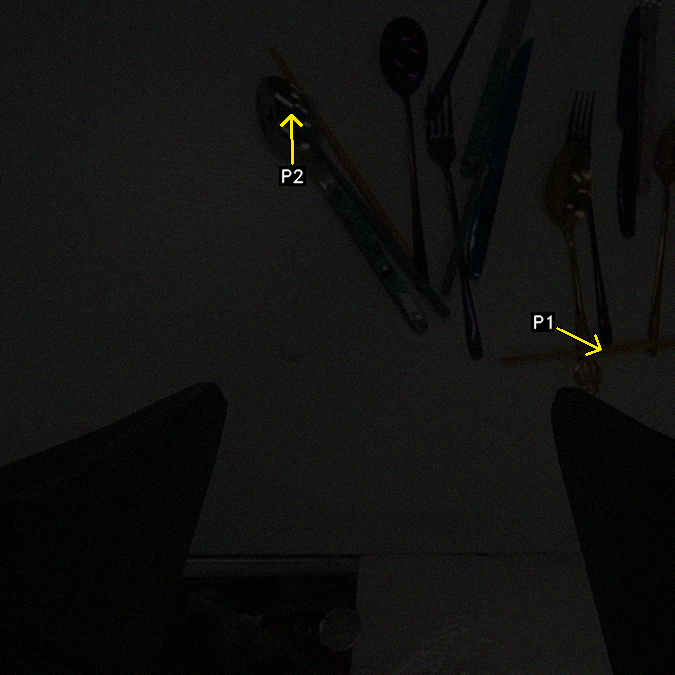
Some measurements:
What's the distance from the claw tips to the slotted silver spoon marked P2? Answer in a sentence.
The gap is 309 millimeters.
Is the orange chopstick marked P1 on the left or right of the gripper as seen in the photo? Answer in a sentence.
It's right for the orange chopstick marked P1.
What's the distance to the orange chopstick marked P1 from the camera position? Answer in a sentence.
Its depth is about 469 millimeters.
